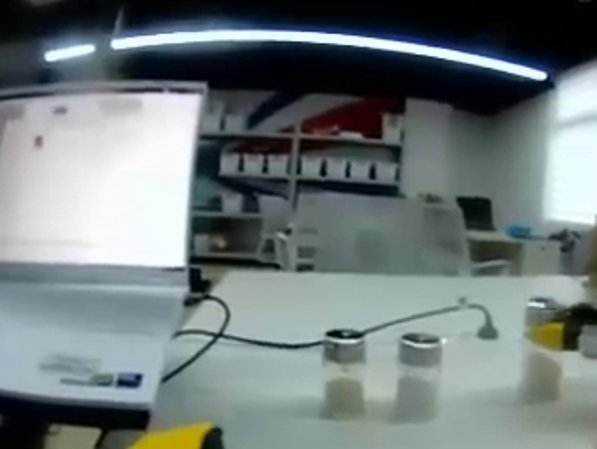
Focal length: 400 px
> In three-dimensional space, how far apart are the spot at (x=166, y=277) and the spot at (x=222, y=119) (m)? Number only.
5.15
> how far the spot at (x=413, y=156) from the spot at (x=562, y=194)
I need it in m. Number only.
2.18
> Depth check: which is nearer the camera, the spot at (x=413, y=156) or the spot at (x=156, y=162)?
spot at (x=156, y=162)
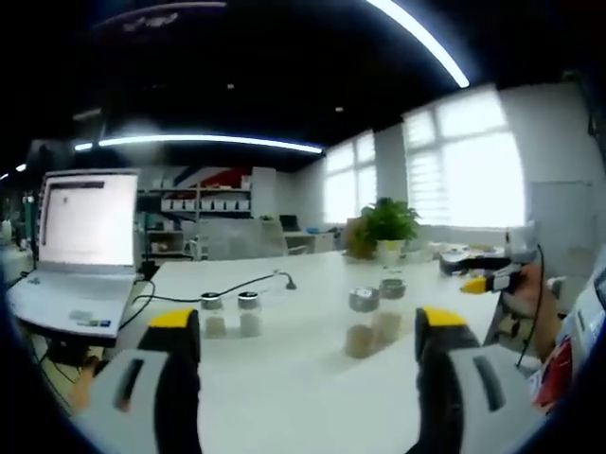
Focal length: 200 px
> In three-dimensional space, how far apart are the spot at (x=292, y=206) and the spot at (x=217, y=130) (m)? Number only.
3.02
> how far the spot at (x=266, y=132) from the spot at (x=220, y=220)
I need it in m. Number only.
3.02
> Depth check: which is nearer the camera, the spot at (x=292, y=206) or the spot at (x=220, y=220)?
spot at (x=220, y=220)
